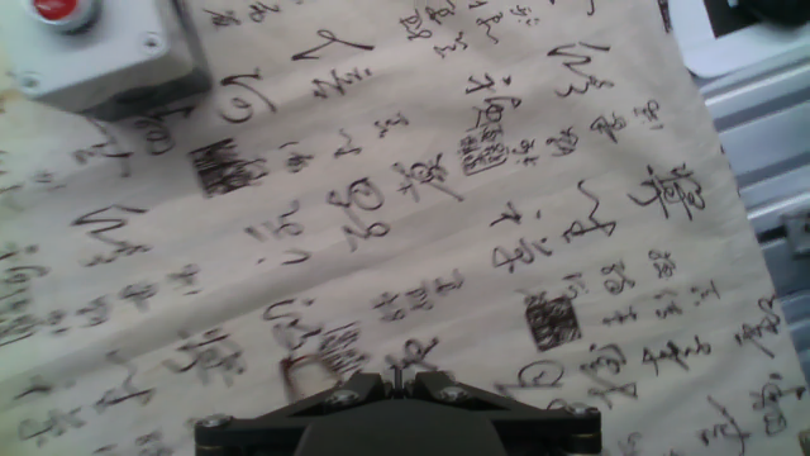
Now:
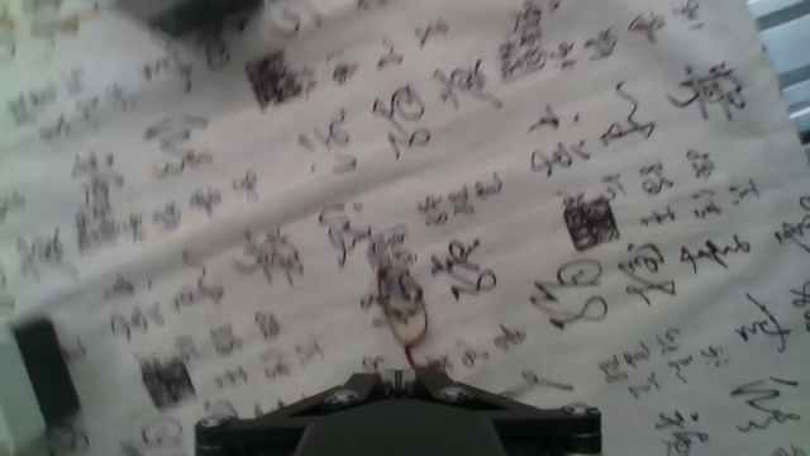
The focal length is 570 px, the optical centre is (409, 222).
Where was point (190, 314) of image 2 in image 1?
[114, 417]
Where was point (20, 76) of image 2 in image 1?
out of view
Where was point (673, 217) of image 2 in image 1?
[635, 317]
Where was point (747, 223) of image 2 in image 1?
[708, 324]
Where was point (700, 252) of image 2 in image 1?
[662, 353]
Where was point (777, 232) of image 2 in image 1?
[737, 333]
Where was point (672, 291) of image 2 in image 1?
[634, 394]
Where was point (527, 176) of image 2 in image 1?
[488, 272]
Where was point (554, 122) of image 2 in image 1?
[516, 217]
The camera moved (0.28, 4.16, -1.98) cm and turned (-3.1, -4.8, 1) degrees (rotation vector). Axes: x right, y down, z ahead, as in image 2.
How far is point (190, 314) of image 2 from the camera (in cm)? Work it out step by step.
In image 1: (114, 417)
Lens distortion: small
Corrected for the turn = (114, 417) rotated by (3.1, 4.8, -1) degrees = (179, 381)
Shift in y = 381 - 314 = 67 px
Pixels from centre = 381 - 222 = 159 px
Depth = (focal length * move down - pixels from centre * move ahead) / shift = (570 * 4.16 - 159 * (-1.98)) / 67 = (2371.2 - (-314.82)) / 67 = 2686.02 / 67 = 40.1 cm
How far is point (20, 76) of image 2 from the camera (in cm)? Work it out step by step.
In image 1: out of view, so can't triangulate
Estimated depth: about 38.0 cm
